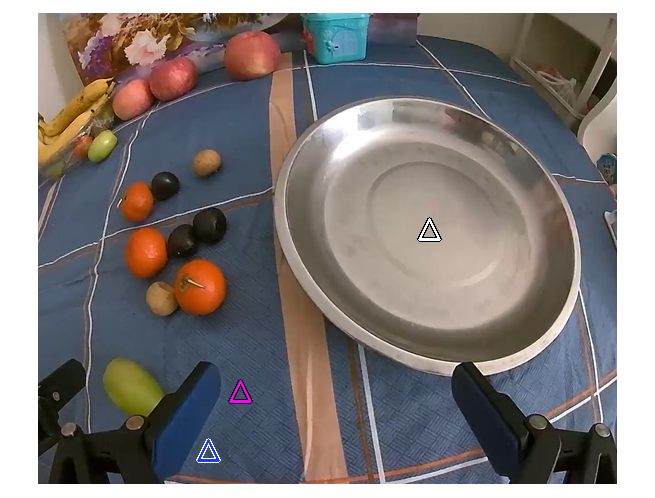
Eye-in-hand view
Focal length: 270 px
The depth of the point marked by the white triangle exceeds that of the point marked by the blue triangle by 6.5 cm.
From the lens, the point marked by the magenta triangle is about 14.5 cm away.
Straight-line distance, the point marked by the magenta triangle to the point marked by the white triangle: 17.1 cm.
